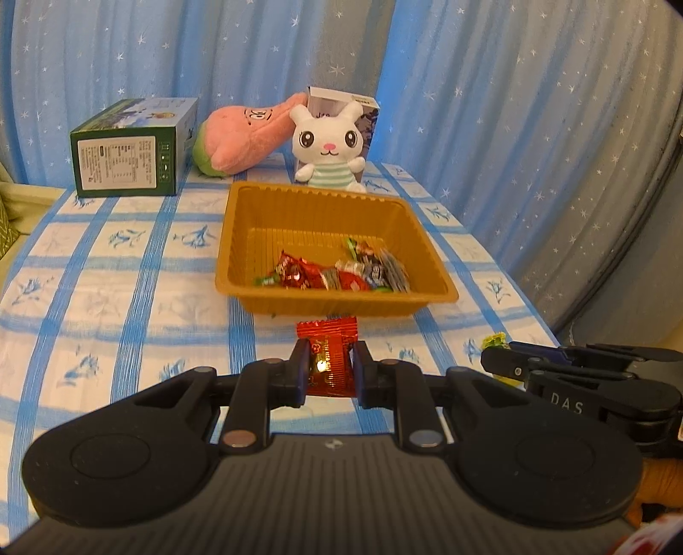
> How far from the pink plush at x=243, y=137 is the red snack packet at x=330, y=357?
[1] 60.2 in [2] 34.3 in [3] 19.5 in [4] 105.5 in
3
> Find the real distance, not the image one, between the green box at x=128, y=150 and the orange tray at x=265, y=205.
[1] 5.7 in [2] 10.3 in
2
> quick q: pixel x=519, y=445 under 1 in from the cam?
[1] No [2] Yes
1
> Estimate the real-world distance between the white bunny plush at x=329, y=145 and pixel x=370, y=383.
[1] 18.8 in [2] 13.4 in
1
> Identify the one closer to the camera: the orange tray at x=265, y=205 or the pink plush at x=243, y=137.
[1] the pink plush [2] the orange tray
2
